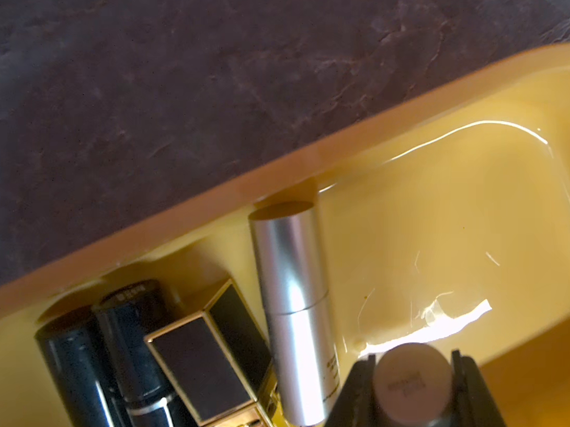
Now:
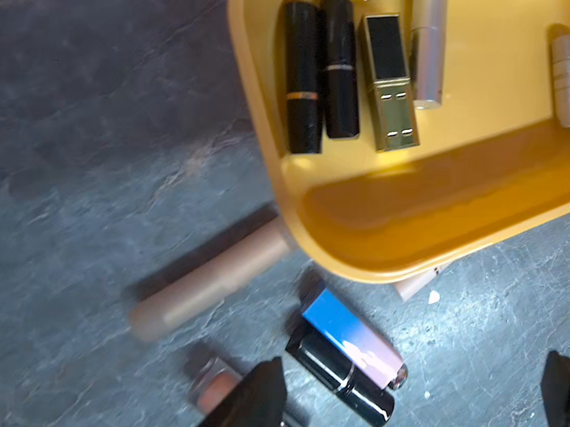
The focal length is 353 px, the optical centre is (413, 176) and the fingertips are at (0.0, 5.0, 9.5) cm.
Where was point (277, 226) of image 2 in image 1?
out of view
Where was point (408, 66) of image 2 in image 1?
[250, 384]
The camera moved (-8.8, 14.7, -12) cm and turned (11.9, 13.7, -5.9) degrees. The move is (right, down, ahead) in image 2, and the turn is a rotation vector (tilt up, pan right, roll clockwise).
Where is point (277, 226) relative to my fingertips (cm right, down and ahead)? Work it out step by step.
Same point in image 1: out of view, so can't triangulate
Depth by eye: about 19.8 cm
Right of the camera: about -7.6 cm
Down from the camera: about 2.6 cm
Offset = (right, down, depth) - fingertips = (-7.6, 2.6, 19.8) - (0.0, 5.0, 9.5) = (-7.6, -2.4, 10.3) cm
Would the fingertips close on that exact spot? no
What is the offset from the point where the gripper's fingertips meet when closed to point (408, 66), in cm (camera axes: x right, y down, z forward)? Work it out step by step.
Same point in image 1: (250, 384)
Lens distortion: small
Corrected for the turn = (250, 384) rotated by (-11.9, -13.7, 5.9) degrees = (52, 523)
Disparity in y = 523 - 66 = 457 px
Pixels from centre = 523 - 176 = 347 px
Depth = (focal length * move down - pixels from centre * move ahead) / disparity = (353 * 14.7 - 347 * (-12)) / 457 = (5189.1 - (-4164)) / 457 = 9353.1 / 457 = 20.5 cm
Right of the camera: about -0.3 cm
Down from the camera: about -6.0 cm
Offset = (right, down, depth) - fingertips = (-0.3, -6.0, 20.5) - (0.0, 5.0, 9.5) = (-0.3, -11.0, 11.0) cm
Would the fingertips close on that exact spot? no
